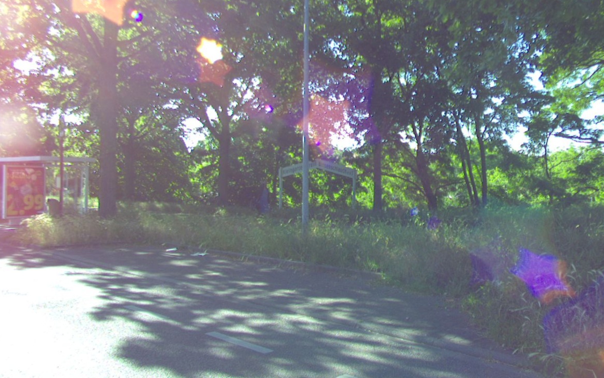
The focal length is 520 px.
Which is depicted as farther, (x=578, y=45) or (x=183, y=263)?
(x=183, y=263)

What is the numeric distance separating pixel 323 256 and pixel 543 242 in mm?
4037

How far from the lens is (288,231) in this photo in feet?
36.6

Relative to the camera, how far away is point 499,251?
22.5 ft

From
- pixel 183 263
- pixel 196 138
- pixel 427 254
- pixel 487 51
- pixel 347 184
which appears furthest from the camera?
pixel 196 138

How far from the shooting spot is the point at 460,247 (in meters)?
7.76

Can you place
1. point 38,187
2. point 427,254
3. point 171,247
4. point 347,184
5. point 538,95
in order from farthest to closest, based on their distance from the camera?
point 347,184
point 538,95
point 38,187
point 171,247
point 427,254

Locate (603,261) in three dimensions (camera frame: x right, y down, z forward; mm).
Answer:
(3277, 772, 5320)

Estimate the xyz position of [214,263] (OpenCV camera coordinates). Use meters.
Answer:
(-1.69, 1.41, 10.52)

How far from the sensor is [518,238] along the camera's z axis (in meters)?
6.63

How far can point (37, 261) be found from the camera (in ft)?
38.1

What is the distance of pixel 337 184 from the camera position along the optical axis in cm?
2733

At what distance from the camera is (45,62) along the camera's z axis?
26546 mm

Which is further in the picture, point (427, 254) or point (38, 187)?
point (38, 187)

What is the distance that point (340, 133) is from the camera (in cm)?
1746

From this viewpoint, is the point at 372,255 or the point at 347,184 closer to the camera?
the point at 372,255

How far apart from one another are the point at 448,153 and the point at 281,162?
9792mm

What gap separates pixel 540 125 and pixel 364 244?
1465 centimetres

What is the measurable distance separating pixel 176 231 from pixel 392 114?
6.56 metres

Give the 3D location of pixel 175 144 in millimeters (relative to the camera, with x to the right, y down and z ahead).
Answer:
(-8125, -2842, 35168)

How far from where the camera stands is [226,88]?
22.1 m

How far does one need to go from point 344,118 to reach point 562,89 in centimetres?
1453

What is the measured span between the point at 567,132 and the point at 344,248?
57.6 feet
